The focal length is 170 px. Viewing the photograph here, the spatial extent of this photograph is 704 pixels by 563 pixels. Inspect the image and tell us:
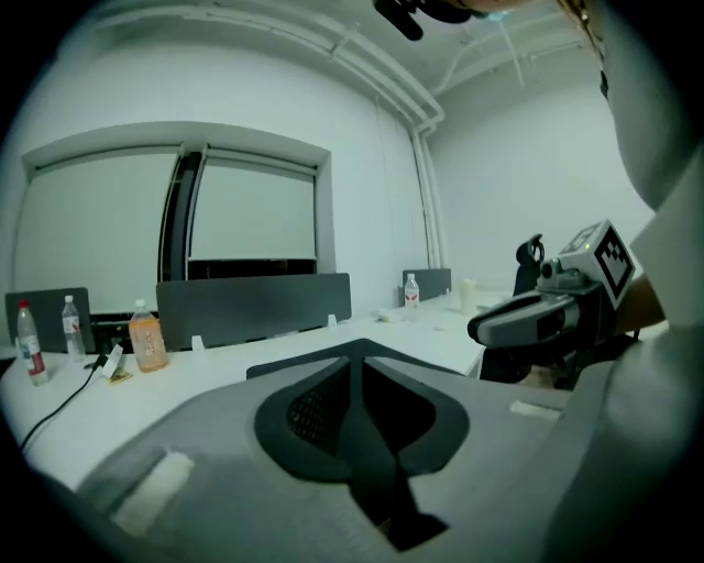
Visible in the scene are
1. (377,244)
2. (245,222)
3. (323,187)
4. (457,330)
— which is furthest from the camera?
(377,244)

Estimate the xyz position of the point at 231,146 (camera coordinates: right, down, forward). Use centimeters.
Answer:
(-66.3, -71.9, 63.5)

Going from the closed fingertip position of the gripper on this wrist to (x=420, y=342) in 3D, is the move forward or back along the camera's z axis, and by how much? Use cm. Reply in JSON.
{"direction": "forward", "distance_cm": 38.6}

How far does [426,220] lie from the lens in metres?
1.503

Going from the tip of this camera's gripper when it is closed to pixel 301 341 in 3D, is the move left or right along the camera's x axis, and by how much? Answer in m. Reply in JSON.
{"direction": "left", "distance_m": 0.195}

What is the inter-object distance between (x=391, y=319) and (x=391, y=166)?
1.231 metres

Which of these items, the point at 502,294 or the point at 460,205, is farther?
the point at 460,205

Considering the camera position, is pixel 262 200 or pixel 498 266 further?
pixel 498 266

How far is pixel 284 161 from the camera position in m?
0.840

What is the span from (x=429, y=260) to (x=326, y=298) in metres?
1.174

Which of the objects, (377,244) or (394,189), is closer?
(377,244)

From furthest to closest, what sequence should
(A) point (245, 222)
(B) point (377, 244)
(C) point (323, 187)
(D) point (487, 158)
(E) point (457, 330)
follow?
(D) point (487, 158), (B) point (377, 244), (C) point (323, 187), (A) point (245, 222), (E) point (457, 330)

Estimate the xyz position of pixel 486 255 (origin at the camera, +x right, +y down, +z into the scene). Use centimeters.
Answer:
(127.2, -22.3, 133.8)

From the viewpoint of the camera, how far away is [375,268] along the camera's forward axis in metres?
1.032

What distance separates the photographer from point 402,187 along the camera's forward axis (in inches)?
51.01

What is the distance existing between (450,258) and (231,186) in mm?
1913

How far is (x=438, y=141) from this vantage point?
5.021 ft

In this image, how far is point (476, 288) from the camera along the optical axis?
1421 millimetres

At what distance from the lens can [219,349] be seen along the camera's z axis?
460mm

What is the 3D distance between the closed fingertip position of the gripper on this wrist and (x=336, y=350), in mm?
416

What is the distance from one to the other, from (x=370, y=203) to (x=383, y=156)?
0.540 meters

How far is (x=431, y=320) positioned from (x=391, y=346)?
321 millimetres

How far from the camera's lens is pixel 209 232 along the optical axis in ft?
2.106

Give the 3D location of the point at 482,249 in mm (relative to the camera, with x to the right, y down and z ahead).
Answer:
(1243, -289, 1363)

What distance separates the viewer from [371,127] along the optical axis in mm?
1112

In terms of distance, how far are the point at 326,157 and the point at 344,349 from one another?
1.063 metres

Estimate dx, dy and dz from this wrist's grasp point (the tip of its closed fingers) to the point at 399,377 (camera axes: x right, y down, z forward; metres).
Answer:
(0.016, -0.001, -0.031)
